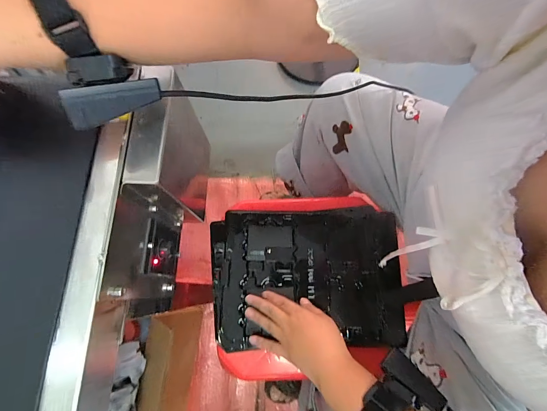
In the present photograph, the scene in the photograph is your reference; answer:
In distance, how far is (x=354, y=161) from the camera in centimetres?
54.3

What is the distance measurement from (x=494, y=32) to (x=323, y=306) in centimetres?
40.9

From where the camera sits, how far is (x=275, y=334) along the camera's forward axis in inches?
16.19

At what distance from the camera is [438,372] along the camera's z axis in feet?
1.250

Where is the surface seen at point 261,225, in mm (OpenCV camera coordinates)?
(-22, 35, 509)

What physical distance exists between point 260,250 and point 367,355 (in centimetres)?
22.9

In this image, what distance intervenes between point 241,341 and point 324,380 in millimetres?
169

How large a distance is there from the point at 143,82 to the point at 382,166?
0.407 m

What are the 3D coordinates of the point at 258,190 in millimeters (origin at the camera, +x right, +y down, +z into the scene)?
(-55, -53, 1060)

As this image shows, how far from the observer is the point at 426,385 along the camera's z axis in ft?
1.031

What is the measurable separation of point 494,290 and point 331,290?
0.980 feet

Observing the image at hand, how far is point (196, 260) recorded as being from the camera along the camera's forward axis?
97.0 cm

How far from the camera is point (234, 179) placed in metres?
1.060

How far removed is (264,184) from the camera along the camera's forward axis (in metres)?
1.069

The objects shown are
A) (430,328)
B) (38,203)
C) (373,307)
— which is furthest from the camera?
(373,307)

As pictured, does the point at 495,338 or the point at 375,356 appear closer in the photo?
the point at 495,338

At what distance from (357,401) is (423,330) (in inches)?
7.18

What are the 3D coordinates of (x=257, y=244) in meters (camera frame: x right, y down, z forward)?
(-0.027, 0.067, 0.500)

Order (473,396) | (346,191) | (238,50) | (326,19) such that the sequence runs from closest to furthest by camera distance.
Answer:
1. (326,19)
2. (238,50)
3. (473,396)
4. (346,191)

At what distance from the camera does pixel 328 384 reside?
32.8cm

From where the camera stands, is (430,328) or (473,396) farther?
(430,328)

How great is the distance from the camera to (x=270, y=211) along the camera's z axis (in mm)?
522

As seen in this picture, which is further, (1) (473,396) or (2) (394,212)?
(2) (394,212)
